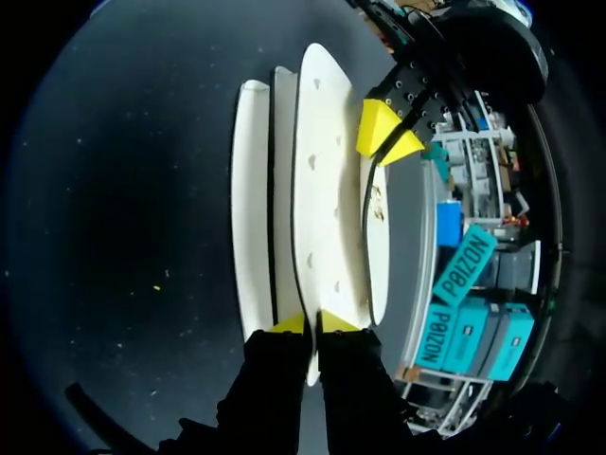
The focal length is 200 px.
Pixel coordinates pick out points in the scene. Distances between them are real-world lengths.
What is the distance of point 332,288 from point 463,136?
3.065m

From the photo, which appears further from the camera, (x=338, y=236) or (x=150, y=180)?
(x=338, y=236)

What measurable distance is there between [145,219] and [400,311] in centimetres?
44.9

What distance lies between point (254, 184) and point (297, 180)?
4.9cm

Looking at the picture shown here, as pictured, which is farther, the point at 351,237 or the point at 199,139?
the point at 351,237

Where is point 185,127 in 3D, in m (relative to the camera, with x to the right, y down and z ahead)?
(-0.076, -0.064, 0.089)

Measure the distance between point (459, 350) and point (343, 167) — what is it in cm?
102.9

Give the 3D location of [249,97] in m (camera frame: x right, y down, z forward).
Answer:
(-0.046, -0.101, 0.116)

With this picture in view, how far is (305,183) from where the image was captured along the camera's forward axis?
0.094m

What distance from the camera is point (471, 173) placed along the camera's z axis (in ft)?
6.251

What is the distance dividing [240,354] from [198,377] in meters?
0.038

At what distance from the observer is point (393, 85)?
9.4cm

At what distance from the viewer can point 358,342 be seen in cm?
7.3

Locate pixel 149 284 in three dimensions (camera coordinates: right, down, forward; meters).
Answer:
(-0.089, 0.027, 0.080)

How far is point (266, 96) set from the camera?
0.412 ft

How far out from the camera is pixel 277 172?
4.79 inches

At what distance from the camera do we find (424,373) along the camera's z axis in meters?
2.061

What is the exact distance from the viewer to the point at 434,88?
0.096 meters

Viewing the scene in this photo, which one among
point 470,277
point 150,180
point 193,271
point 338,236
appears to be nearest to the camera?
point 150,180

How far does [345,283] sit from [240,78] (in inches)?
6.83

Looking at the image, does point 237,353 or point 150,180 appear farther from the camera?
point 237,353

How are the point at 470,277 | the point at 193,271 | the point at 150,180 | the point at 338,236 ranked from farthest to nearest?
the point at 470,277, the point at 338,236, the point at 193,271, the point at 150,180

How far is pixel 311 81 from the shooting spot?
0.292 feet
